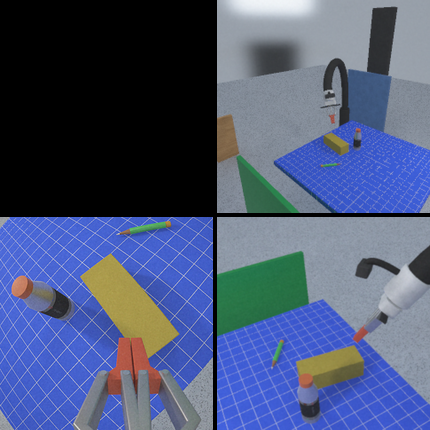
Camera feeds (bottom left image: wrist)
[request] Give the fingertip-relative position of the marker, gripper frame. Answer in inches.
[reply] 1.8 inches to the right; 5.1 inches up; 9.1 inches forward
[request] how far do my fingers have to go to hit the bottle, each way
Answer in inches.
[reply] 4.7 inches to the left; 0.8 inches up; 3.4 inches forward
